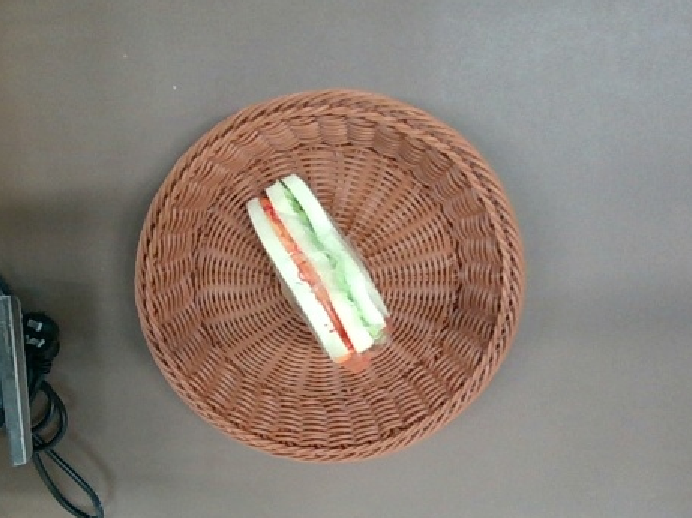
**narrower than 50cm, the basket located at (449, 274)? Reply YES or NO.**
YES

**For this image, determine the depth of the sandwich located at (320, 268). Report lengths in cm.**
The sandwich located at (320, 268) sits about 39.3cm away.

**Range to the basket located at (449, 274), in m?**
It's about 0.470m away.

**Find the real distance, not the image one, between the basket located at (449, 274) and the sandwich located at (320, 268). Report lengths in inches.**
About 5.4in apart.

